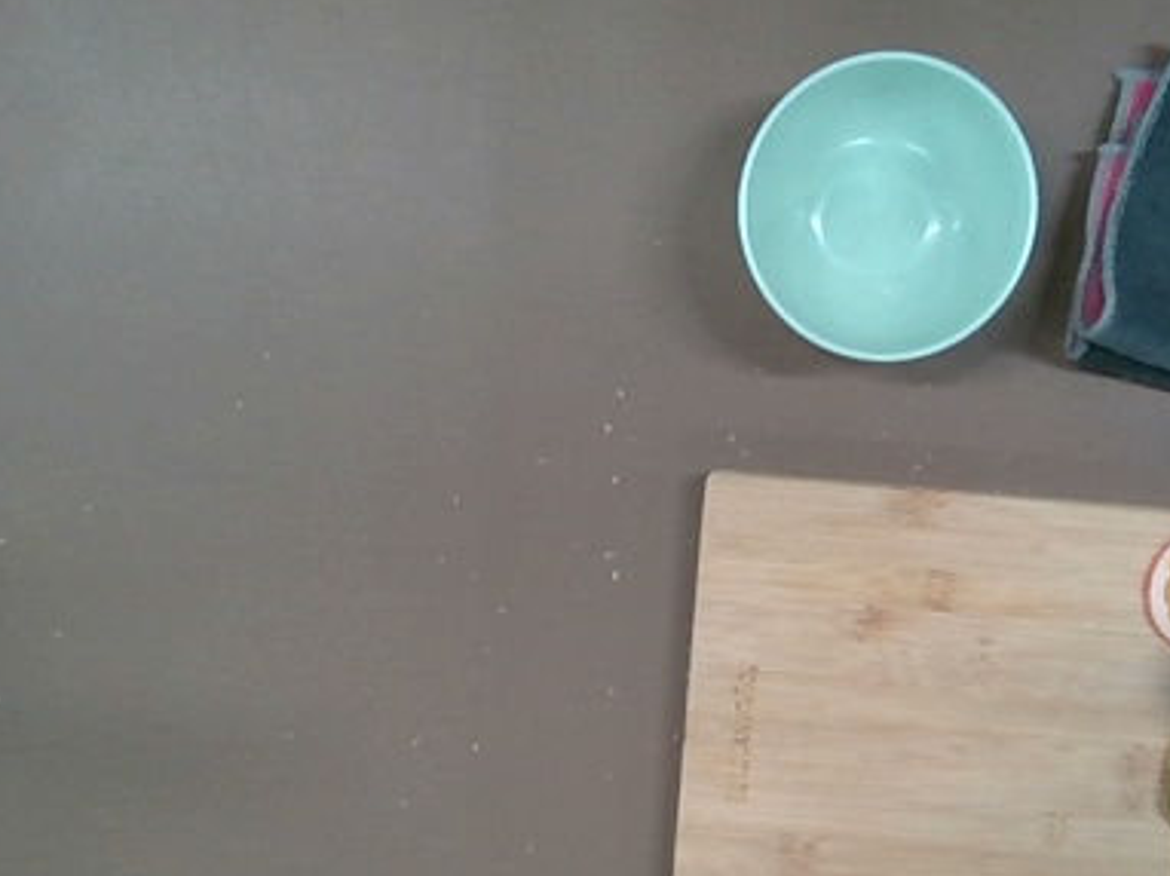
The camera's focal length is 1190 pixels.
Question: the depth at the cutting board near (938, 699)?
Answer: approximately 0.55 meters

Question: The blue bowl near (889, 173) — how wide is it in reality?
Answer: approximately 0.12 meters

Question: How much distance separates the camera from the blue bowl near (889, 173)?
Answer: approximately 0.51 meters

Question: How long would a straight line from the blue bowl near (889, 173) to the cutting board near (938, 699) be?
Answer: approximately 0.24 meters

